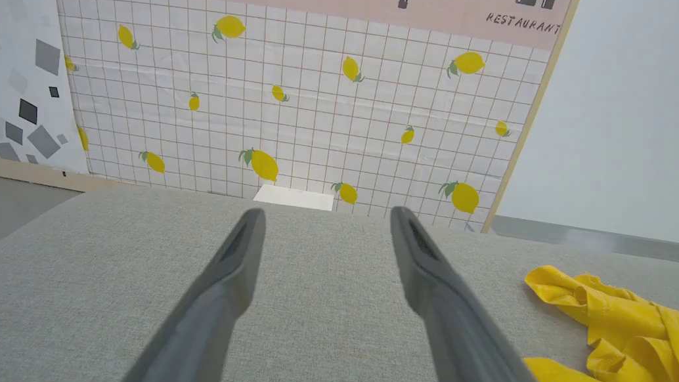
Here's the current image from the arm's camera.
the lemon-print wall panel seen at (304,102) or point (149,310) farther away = the lemon-print wall panel seen at (304,102)
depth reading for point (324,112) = 0.847 m
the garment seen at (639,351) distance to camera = 0.243 m
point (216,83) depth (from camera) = 0.819 m
